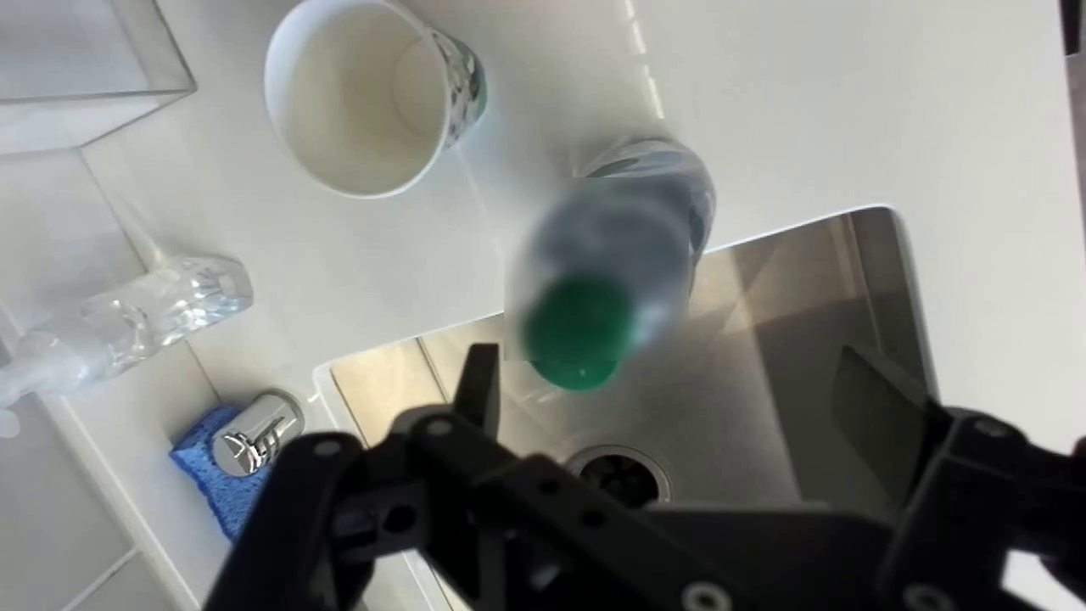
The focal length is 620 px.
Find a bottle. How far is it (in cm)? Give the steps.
Position in the image: (130, 321)
Endpoints: (100, 294), (135, 364)
Span in pixels = √((135 − 100)² + (364 − 294)²) = 78 px
True span ≈ 5.0 cm
Depth = focal length × true span / span in pixels = 620 × 5.0 / 78 = 39.7 cm
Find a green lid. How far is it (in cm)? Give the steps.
Position in the image: (579, 323)
Endpoints: (543, 377), (618, 285)
Span in pixels = √((618 − 543)² + (377 − 285)²) = 119 px
True span ≈ 3.4 cm
Depth = focal length × true span / span in pixels = 620 × 3.4 / 119 = 17.7 cm
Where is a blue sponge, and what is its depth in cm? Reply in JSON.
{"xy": [232, 490], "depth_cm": 46.1}
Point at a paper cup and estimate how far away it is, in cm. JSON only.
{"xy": [375, 83], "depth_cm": 35.9}
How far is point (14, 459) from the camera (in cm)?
36.8
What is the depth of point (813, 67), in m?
0.336
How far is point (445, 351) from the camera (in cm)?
64.0
